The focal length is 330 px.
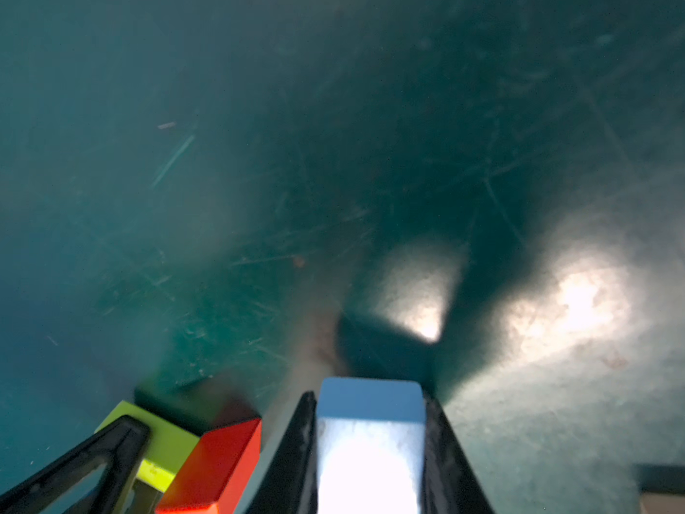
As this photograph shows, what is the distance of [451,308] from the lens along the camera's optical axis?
0.257 feet

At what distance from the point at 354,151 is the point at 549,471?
3.82 inches

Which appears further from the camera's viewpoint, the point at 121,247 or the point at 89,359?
the point at 89,359

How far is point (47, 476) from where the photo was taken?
105 mm

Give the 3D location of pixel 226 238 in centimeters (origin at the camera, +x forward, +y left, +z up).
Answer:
(9.1, 3.2, 0.5)

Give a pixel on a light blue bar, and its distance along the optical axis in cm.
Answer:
[371, 458], 8.1 cm

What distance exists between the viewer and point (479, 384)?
0.086 meters

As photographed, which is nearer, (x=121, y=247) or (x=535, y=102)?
(x=535, y=102)

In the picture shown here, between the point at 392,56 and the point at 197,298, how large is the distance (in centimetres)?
8.7

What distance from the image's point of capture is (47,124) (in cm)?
9.3

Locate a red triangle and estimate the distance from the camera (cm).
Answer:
(213, 473), 11.6 cm

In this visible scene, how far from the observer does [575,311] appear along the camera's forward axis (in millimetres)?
69

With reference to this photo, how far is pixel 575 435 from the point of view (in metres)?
0.083

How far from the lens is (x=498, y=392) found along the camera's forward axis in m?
0.084

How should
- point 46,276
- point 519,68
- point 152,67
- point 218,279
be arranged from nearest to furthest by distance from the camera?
1. point 519,68
2. point 152,67
3. point 218,279
4. point 46,276

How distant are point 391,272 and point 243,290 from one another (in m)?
0.045

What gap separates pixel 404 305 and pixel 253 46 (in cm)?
6.4

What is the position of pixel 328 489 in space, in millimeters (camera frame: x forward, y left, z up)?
(85, 3, -55)

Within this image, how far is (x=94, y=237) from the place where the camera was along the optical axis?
0.357 feet
